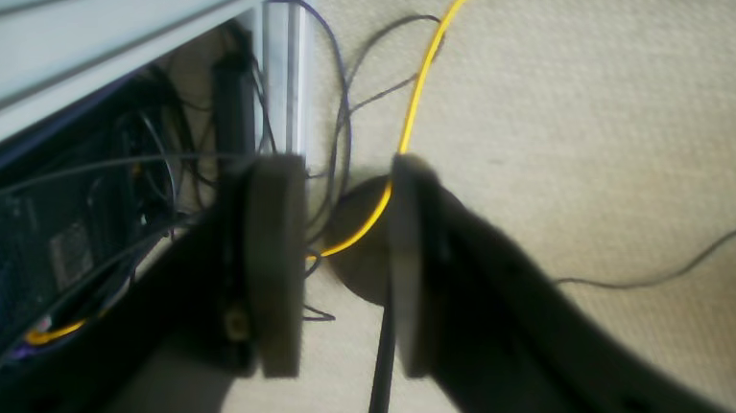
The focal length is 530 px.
[request] How far away does the spot at pixel (344,383) sit from the point where this was shot (millimetres)? Reply in plain English.
[reply] From the viewpoint of this photo, the spot at pixel (344,383) is 1014 mm away.
[request] For the log: distance between the spot at pixel (700,301) and the spot at pixel (344,383) (millimetres)? Reply in plain English.
[reply] Between the spot at pixel (700,301) and the spot at pixel (344,383), the distance is 626 mm.
[request] Tell me how far it is between the spot at pixel (169,146) and the spot at pixel (304,108). I need it in millimetres. Reply in plain English.
[reply] In the real scene, the spot at pixel (169,146) and the spot at pixel (304,108) are separated by 213 mm, point to point.
[request] what depth is the spot at pixel (354,261) at
I need it in millimetres. Reply in plain English.
[reply] The range from the camera to the spot at pixel (354,261) is 856 mm.
[request] is the spot at pixel (295,118) further away than 1800 mm from cam
[reply] nope
[request] Please report the distance between the lens and the spot at pixel (178,147). I need it in millimetres. Reply in plain English.
[reply] Measured from the camera, the spot at pixel (178,147) is 796 mm away.
[request] Give me the depth of the spot at pixel (700,301). I need it in millimetres. Reply in plain English.
[reply] The spot at pixel (700,301) sits 844 mm from the camera.
